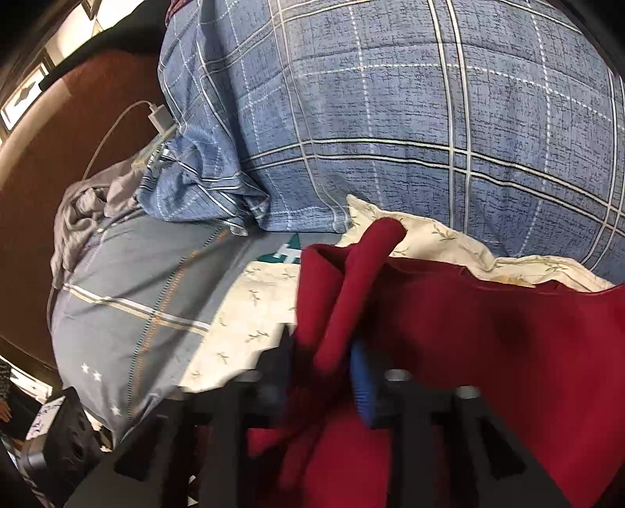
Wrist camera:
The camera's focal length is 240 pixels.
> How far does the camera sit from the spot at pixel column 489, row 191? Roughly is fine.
Roughly 0.15 m.
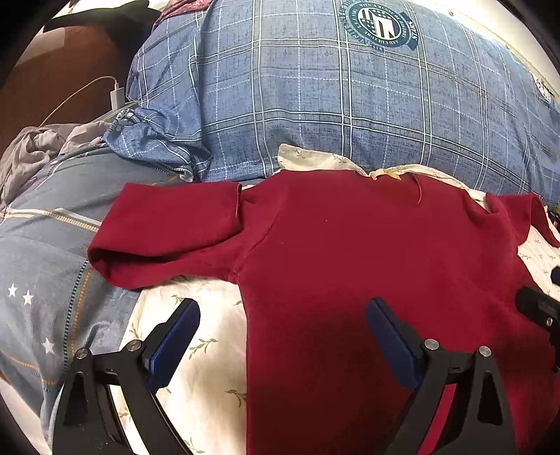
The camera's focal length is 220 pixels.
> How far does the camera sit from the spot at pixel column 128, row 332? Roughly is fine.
Roughly 0.15 m.
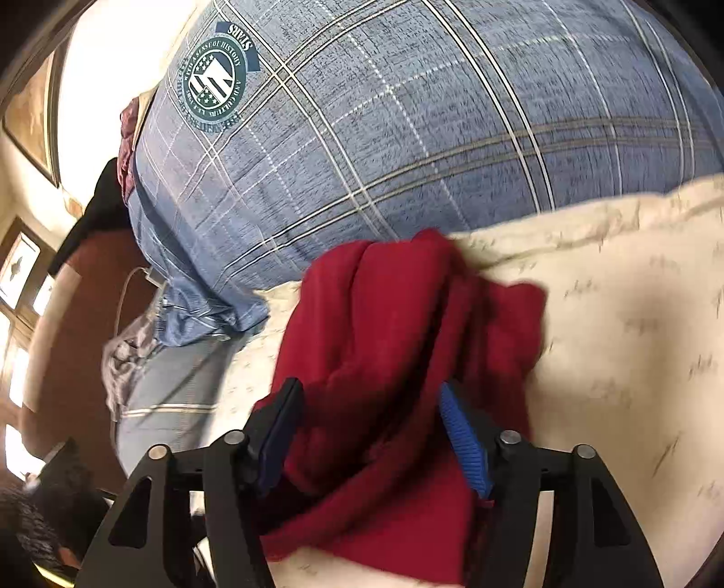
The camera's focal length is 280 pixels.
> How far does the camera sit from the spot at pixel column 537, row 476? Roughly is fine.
Roughly 0.06 m.
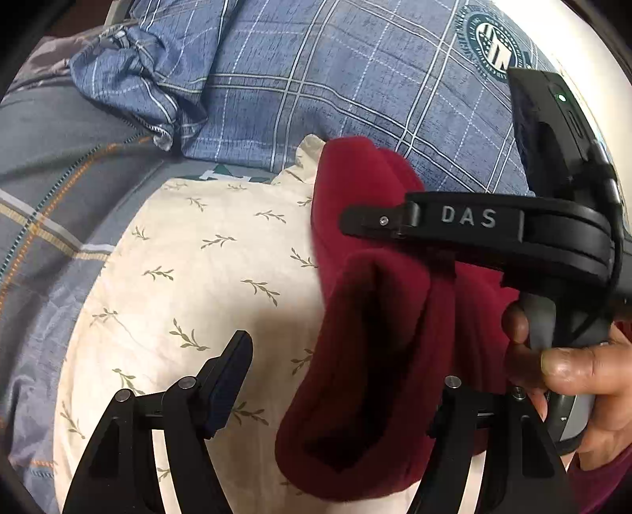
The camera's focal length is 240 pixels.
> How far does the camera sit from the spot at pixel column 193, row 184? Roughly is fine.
Roughly 0.21 m.
